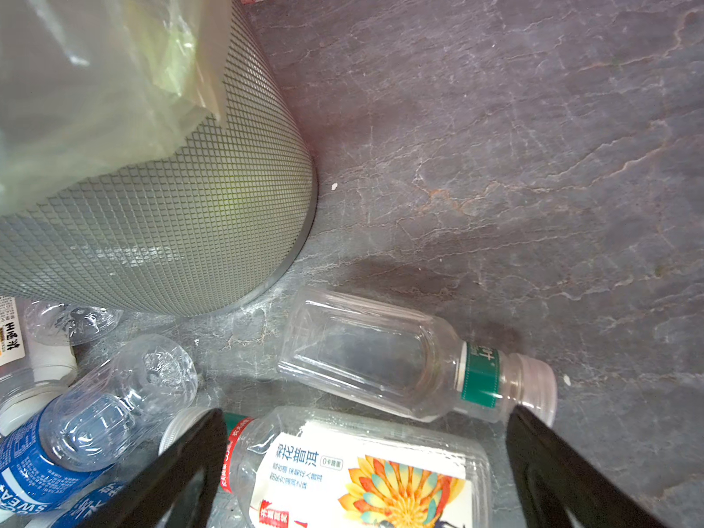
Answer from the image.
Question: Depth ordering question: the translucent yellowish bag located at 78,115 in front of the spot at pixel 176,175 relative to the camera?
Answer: Yes.

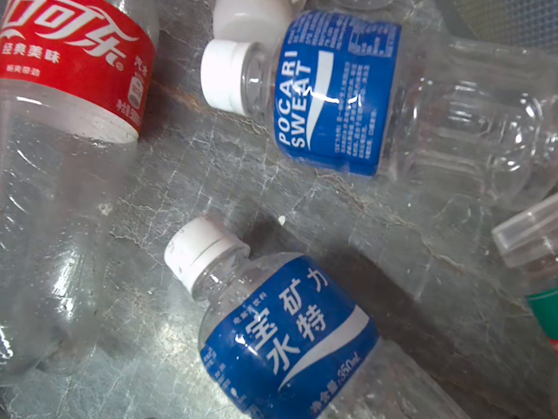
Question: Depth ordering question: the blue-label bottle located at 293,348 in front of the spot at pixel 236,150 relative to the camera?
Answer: Yes.

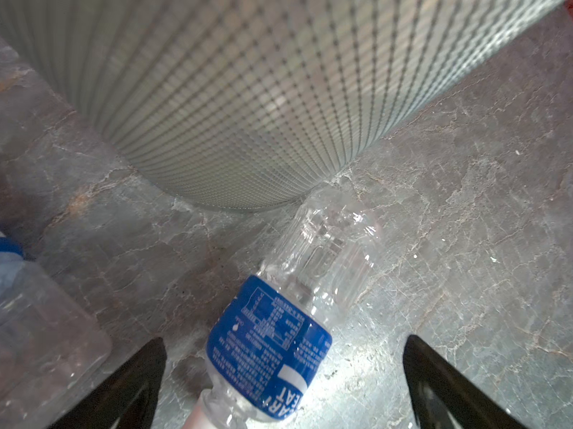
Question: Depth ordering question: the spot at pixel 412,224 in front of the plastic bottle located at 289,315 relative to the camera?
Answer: No.

